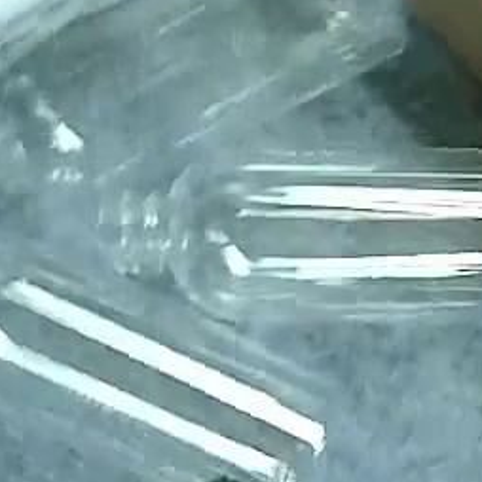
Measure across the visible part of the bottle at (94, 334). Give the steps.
True span ≈ 4.2 cm
Edges: (52, 431), (119, 278)
Span in pixels = √((119 − 52)² + (431 − 278)²) = 167 px
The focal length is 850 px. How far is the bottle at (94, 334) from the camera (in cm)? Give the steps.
Depth = focal length × true span / span in pixels = 850 × 4.2 / 167 = 21.4 cm
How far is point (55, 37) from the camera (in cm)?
21.3
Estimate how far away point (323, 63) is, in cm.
21.8
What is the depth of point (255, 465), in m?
0.222
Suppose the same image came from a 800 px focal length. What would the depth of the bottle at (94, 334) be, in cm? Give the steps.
Depth = focal length × true span / span in pixels = 800 × 4.2 / 167 = 20.1 cm
